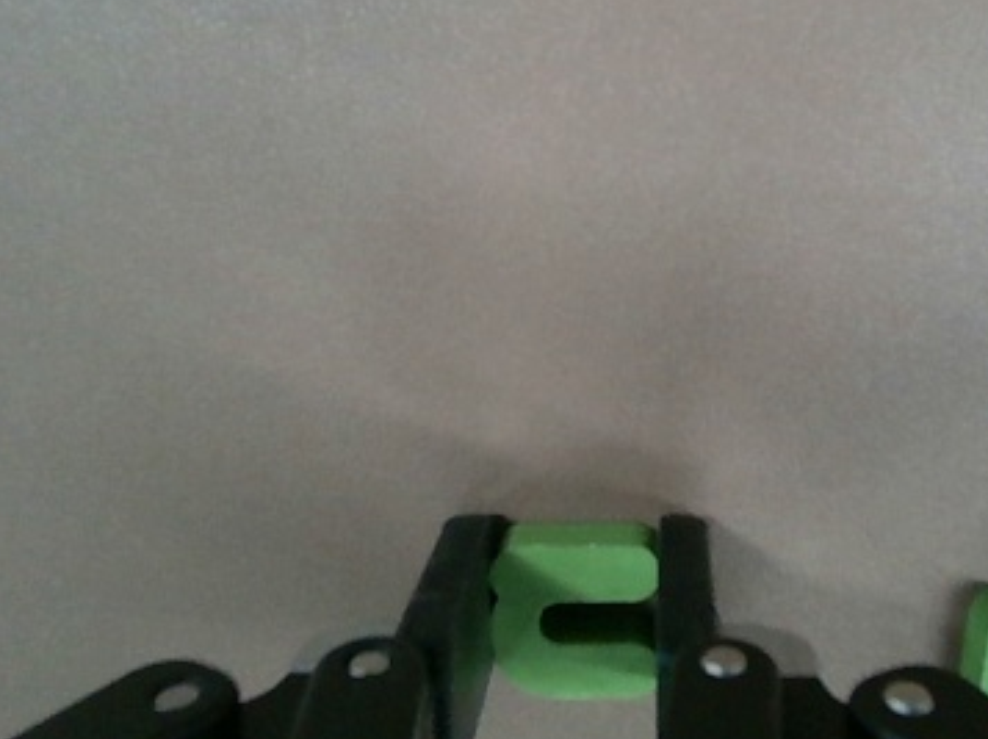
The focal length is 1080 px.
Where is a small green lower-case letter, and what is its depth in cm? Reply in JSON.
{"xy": [571, 585], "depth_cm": 14.9}
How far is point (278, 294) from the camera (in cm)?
15.3
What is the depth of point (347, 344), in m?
0.153
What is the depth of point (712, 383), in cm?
15.5
